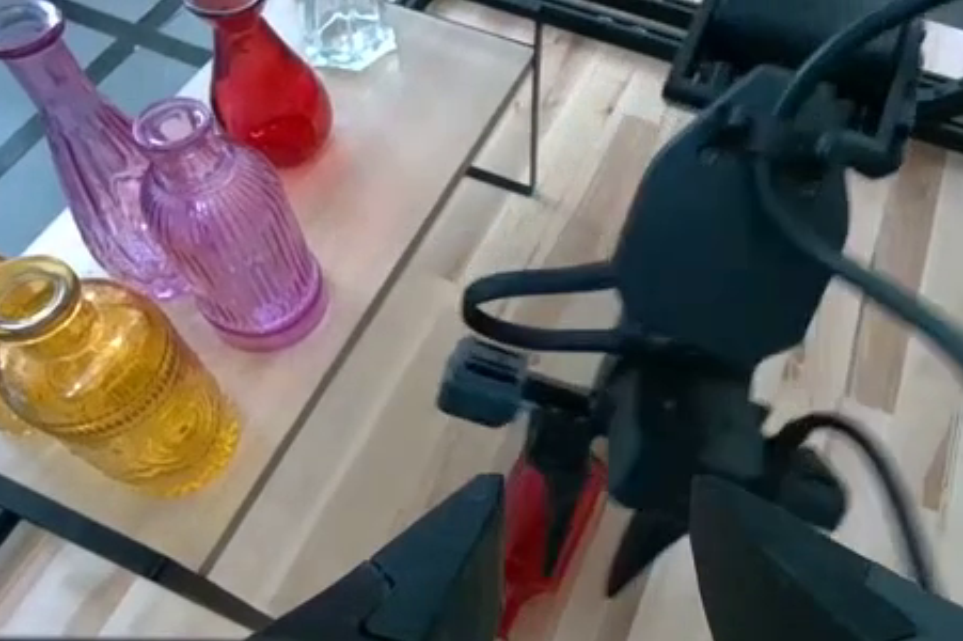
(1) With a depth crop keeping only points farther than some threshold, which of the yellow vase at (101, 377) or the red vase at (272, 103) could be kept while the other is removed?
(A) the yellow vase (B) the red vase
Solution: B
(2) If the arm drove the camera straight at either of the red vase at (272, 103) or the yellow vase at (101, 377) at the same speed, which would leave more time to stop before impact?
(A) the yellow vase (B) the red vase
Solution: B
